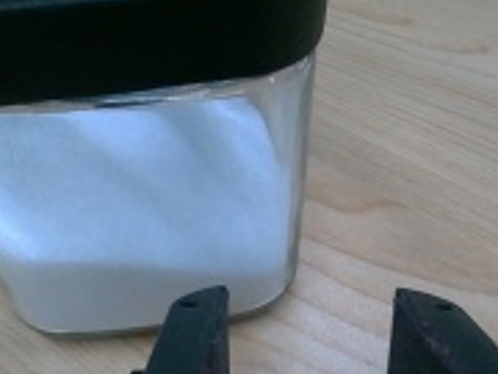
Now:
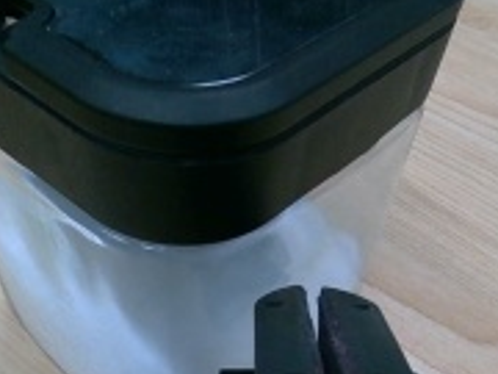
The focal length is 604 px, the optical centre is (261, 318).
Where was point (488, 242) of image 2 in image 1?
[367, 129]
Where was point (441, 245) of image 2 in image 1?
[321, 135]
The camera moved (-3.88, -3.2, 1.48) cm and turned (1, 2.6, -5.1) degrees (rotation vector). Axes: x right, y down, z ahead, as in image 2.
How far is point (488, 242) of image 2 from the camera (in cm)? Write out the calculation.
In image 1: (367, 129)
Lens distortion: small
Without the rotation = (367, 129) rotated by (-1, -2.6, 5.1) degrees = (354, 151)
Parallax in x = 354 − 488 = -134 px
Pixels from centre = 354 − 261 = 93 px
Depth = (focal length × move right − pixels from centre × move ahead) ÷ parallax = (604 × (-3.88) − 93 × 1.48) ÷ (-134) = (-2343.52 − 137.64) ÷ (-134) = -2481.16 ÷ (-134) = 18.5 cm
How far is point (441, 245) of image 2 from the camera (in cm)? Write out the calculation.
In image 1: (321, 135)
Lens distortion: small
Without the rotation = (321, 135) rotated by (-1, -2.6, 5.1) degrees = (309, 152)
Parallax in x = 309 − 441 = -132 px
Pixels from centre = 309 − 261 = 48 px
Depth = (focal length × move right − pixels from centre × move ahead) ÷ parallax = (604 × (-3.88) − 48 × 1.48) ÷ (-132) = (-2343.52 − 71.04) ÷ (-132) = -2414.56 ÷ (-132) = 18.3 cm
